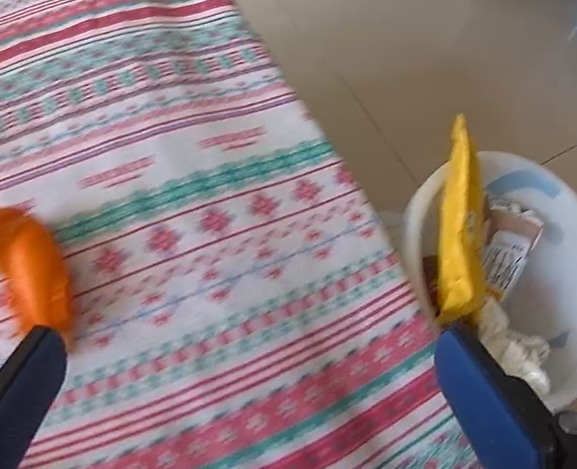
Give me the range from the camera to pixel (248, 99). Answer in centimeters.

27.1 cm

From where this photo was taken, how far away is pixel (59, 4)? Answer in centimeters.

27.6 cm

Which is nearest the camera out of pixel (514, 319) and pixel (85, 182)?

pixel (85, 182)

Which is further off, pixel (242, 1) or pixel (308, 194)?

pixel (242, 1)

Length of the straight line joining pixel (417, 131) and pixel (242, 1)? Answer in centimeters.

43.6 cm

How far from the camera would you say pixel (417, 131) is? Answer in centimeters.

72.2 cm

